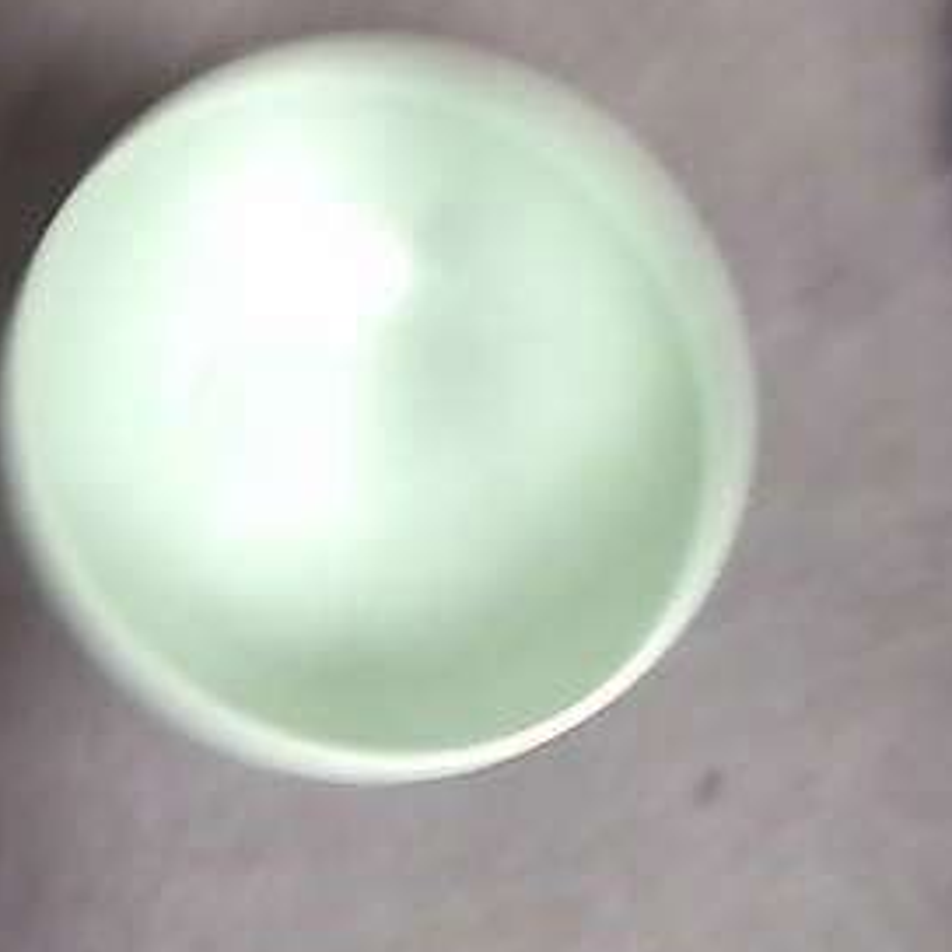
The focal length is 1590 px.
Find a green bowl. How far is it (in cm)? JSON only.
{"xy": [379, 400], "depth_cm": 34.3}
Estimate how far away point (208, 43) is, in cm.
36.2
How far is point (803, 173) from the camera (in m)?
0.39
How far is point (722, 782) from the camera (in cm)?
34.4
